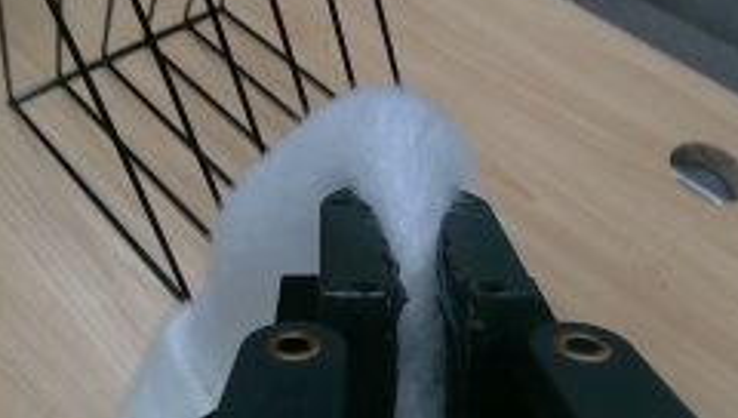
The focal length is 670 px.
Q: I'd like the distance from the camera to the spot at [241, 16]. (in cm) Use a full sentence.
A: Relative to the camera, the spot at [241, 16] sits at a depth of 46.5 centimetres.
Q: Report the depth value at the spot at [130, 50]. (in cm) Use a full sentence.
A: The range from the camera to the spot at [130, 50] is 43.0 centimetres.
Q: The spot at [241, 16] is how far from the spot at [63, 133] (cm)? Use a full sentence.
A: The Euclidean distance from the spot at [63, 133] to the spot at [241, 16] measures 15.2 centimetres.
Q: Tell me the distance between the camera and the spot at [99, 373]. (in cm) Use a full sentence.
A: Looking through the camera, the spot at [99, 373] is about 29.6 centimetres away.
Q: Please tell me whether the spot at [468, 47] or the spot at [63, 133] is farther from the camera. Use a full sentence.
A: Between the spot at [468, 47] and the spot at [63, 133], the object deeper in the scene is the spot at [468, 47].
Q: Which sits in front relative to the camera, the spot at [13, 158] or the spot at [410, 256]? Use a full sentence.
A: For the spot at [13, 158] versus the spot at [410, 256], closer to the camera is the spot at [410, 256].
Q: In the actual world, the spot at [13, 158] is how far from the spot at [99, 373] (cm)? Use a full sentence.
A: Measured point to point, the spot at [13, 158] and the spot at [99, 373] are 14.8 centimetres apart.
